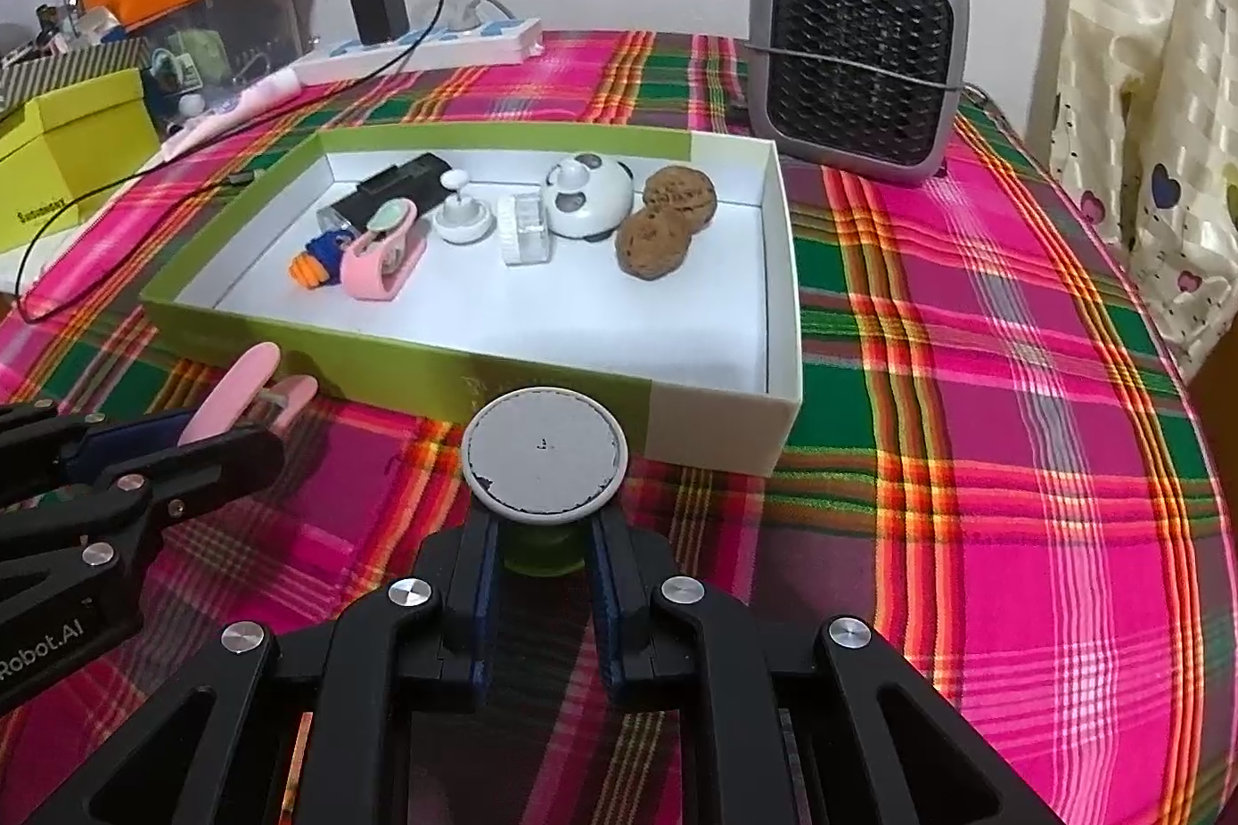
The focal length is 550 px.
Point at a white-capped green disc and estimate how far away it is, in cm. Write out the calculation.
Pixel: (543, 452)
Edge pixels: (462, 456), (627, 456)
Apparent span = 627 − 462 = 165 px
Actual span ≈ 3.3 cm
Distance from the camera = focal length × actual span ÷ apparent span = 550 × 3.3 ÷ 165 = 11.0 cm
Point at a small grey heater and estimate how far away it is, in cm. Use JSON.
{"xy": [855, 18], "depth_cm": 19.3}
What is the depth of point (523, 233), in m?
0.203
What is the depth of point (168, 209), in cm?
29.4
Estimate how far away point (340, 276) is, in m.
0.227
